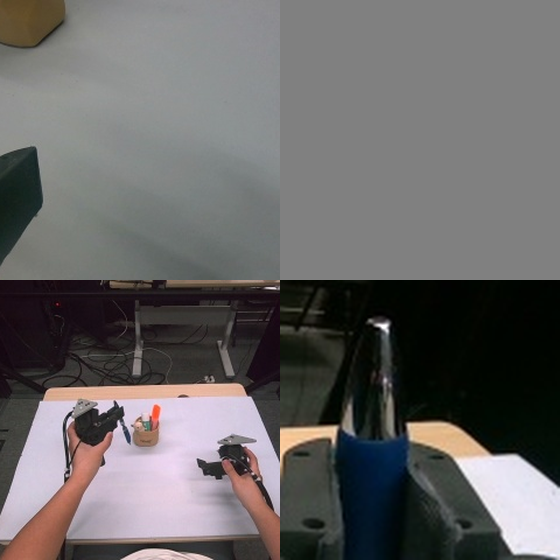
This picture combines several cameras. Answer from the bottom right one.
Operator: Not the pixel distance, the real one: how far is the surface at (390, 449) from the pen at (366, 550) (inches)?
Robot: 0.8 inches
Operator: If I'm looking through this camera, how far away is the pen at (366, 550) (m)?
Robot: 0.103 meters
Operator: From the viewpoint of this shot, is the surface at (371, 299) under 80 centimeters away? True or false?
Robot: false
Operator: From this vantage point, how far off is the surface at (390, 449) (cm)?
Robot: 9.8 centimeters
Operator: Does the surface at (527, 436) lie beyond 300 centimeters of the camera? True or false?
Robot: false
